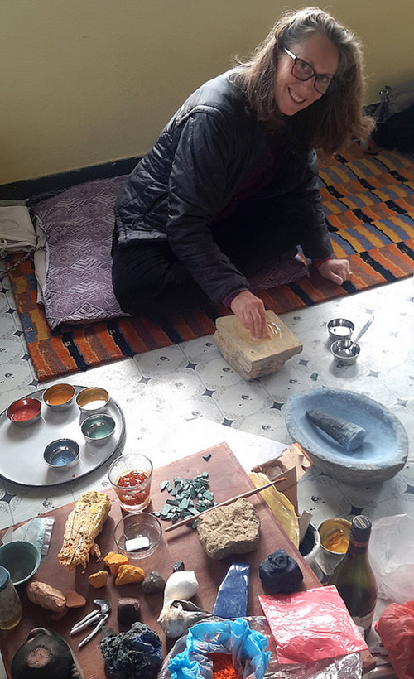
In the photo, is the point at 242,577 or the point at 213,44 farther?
the point at 213,44

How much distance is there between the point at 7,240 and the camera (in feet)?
8.14

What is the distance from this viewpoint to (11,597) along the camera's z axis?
1037mm

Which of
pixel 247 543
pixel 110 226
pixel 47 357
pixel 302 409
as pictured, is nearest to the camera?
pixel 247 543

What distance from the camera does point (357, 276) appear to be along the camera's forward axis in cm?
231

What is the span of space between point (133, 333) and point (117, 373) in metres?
0.19

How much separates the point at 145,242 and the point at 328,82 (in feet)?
2.53

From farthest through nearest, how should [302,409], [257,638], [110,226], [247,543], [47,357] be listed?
[110,226]
[47,357]
[302,409]
[247,543]
[257,638]

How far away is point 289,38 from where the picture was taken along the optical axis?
1630mm

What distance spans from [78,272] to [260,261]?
2.29 ft

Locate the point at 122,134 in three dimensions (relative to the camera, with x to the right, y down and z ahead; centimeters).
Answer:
(-40, -96, 284)

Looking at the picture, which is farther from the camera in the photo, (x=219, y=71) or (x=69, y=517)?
(x=219, y=71)

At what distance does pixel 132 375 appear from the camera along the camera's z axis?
198 cm

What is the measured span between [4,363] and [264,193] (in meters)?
1.04

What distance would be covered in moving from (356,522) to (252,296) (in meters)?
0.91

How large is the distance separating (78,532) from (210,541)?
0.26m

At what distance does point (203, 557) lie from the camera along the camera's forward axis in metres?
1.17

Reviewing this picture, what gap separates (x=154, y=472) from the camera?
1349 millimetres

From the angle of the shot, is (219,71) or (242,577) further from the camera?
(219,71)

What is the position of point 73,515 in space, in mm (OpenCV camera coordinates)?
(-266, 350, 1209)

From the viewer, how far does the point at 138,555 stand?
45.8 inches

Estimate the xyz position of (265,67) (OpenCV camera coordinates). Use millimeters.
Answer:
(162, -755, 1687)

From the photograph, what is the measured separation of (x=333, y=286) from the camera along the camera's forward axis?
2.28 metres
